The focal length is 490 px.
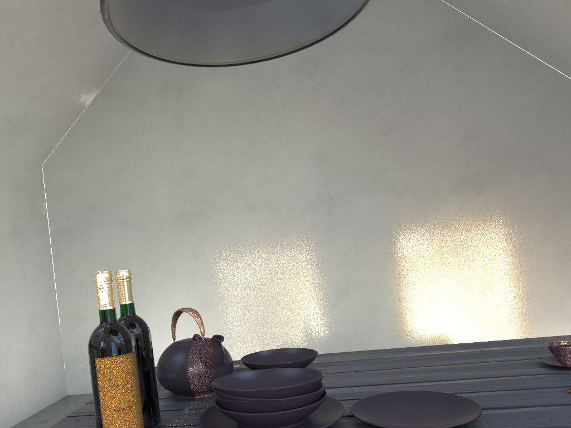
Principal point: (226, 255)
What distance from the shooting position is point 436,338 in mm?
4362

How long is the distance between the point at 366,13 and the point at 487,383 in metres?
4.25

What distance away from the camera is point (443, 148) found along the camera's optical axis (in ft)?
14.3

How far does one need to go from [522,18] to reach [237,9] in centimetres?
408

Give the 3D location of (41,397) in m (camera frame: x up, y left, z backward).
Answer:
(-1.31, 1.71, -4.49)

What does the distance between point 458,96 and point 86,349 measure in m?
4.25

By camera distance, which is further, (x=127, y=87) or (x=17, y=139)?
(x=127, y=87)

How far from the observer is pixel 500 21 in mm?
4113

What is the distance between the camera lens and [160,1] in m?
0.87

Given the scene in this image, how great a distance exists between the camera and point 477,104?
14.1 ft

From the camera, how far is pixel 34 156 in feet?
15.8

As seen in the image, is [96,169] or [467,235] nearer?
[467,235]

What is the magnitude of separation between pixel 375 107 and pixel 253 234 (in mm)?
1612

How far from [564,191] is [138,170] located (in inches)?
151

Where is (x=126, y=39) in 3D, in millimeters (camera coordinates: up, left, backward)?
(366, 164, -826)

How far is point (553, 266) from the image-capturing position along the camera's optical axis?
4.20 metres

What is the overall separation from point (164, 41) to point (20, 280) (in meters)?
3.94

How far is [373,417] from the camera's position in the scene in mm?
930

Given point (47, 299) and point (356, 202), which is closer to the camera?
point (356, 202)

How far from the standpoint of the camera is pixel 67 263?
496cm

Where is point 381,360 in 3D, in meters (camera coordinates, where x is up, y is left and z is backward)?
(-0.31, -0.46, -1.46)
